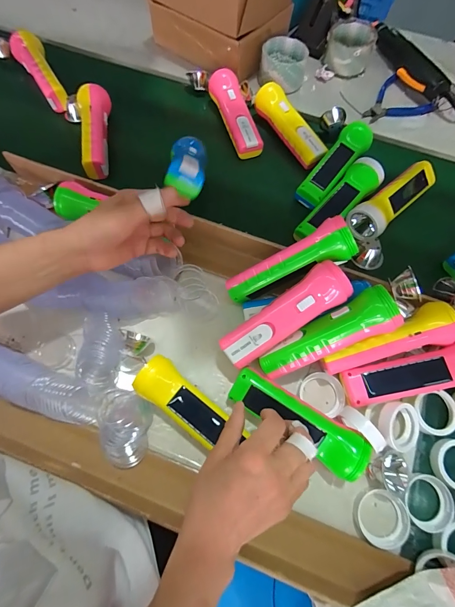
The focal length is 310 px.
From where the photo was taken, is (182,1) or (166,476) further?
(182,1)

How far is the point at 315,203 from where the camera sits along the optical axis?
1.554ft

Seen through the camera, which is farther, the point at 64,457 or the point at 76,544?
the point at 64,457

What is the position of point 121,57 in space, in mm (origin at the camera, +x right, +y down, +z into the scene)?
(-207, -480, 606)

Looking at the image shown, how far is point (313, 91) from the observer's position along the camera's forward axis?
2.033ft

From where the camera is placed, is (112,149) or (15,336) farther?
(112,149)

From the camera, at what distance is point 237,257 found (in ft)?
1.471

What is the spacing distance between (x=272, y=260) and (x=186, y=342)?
0.505 feet

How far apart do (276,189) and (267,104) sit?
14.4cm

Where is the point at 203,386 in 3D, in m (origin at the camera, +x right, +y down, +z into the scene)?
(-0.030, 0.103, 0.386)

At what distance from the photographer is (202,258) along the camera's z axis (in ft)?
1.494

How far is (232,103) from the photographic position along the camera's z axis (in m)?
0.522

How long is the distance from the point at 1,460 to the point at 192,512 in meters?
0.152

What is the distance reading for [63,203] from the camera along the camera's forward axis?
0.425 m

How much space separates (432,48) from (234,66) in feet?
1.551

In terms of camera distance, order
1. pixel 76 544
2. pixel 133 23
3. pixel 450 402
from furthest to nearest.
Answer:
1. pixel 133 23
2. pixel 450 402
3. pixel 76 544

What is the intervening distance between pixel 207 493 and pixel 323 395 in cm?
19.3

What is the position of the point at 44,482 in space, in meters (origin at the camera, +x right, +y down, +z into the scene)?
(-0.152, 0.149, 0.259)

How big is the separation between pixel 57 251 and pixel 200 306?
0.180 m

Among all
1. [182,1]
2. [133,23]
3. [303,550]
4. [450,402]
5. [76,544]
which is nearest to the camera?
[76,544]

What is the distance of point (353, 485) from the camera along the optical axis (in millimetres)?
354

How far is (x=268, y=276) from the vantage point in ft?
1.229

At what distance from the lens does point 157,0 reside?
0.550 m
